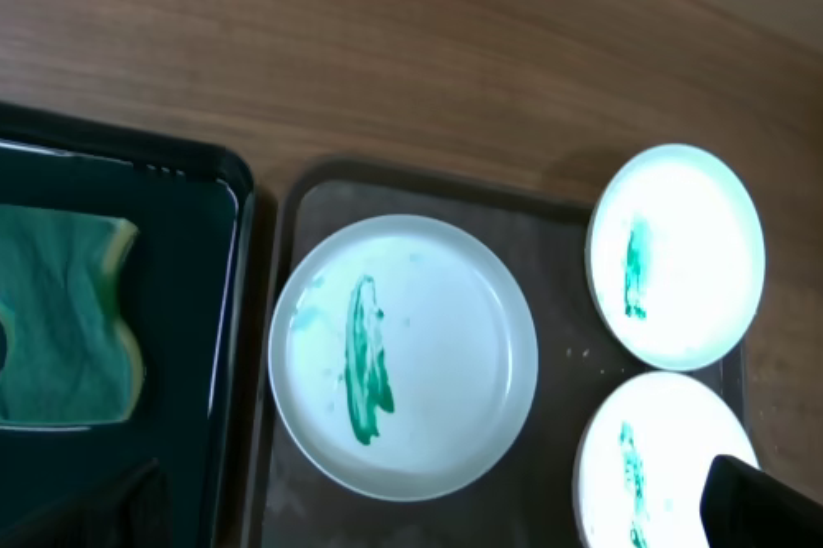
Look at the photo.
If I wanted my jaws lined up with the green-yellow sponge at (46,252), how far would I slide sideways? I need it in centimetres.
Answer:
About 20.2 cm to the left, I think.
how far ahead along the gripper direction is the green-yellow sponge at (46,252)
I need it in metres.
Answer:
I'd say 0.184 m.
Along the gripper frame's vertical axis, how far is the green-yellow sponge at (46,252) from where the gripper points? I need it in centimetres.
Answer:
Move 2.8 cm down.
